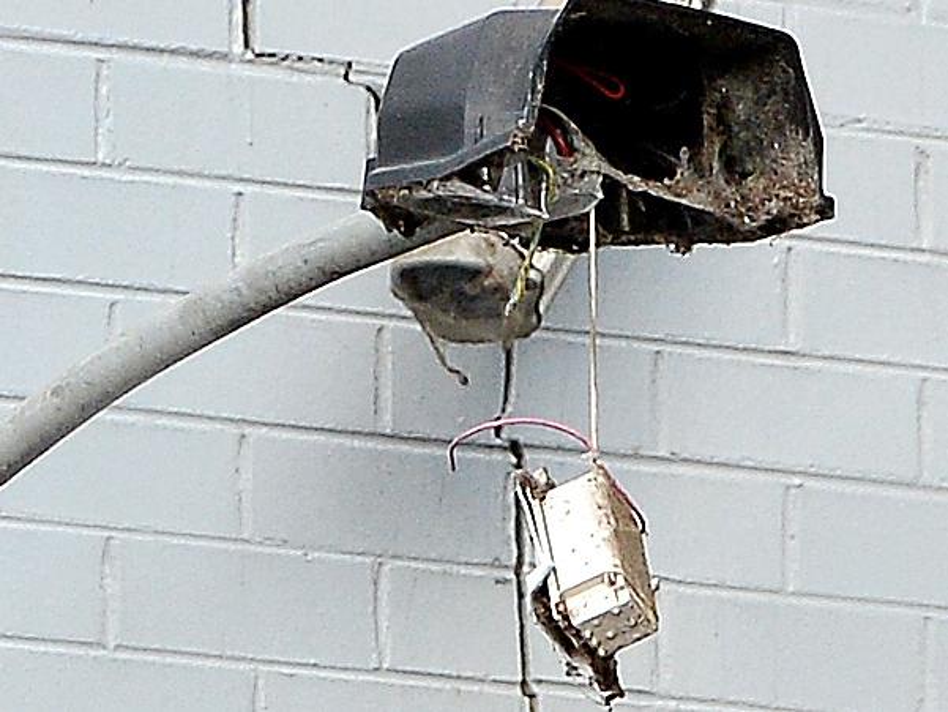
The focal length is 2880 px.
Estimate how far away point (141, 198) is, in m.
3.797
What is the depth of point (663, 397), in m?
3.837
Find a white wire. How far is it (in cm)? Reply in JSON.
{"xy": [595, 337], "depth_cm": 321.0}
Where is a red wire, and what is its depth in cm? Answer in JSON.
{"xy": [597, 79], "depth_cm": 289.9}
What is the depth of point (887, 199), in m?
3.887
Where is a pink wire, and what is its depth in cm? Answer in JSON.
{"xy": [510, 423], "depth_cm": 309.5}
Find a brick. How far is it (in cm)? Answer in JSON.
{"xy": [377, 501], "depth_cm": 379.2}
